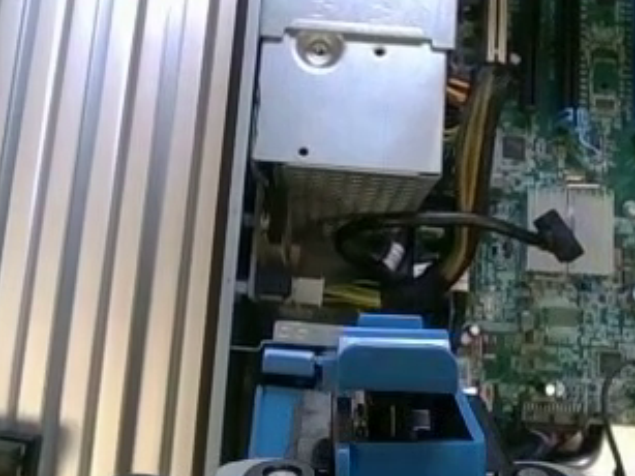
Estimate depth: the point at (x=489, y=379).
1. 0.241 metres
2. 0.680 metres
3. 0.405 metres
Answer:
3
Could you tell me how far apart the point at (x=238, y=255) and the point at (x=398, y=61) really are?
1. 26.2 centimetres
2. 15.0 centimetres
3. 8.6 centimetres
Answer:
3
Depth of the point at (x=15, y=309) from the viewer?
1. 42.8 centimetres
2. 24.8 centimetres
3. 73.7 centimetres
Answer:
1
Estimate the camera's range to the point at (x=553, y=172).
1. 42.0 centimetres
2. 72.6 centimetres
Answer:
1
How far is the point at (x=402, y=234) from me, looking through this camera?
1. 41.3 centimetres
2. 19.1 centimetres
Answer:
1
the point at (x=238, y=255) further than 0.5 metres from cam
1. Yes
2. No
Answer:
2
